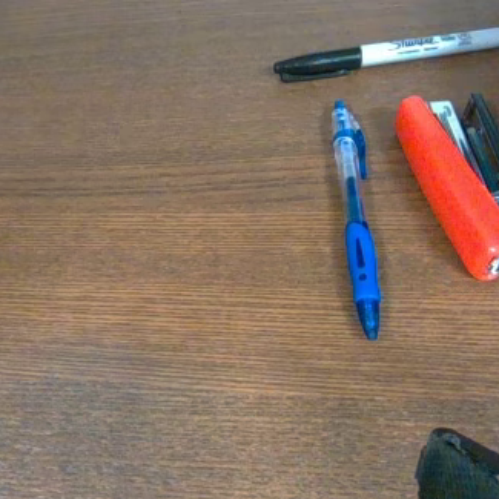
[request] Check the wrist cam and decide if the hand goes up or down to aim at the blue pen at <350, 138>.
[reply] up
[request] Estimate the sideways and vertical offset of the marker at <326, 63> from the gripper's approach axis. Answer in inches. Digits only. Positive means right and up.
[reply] (3.4, 2.2)
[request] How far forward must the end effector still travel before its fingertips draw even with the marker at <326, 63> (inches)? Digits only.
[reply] 9.9
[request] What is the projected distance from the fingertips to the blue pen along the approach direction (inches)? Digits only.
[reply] 7.6
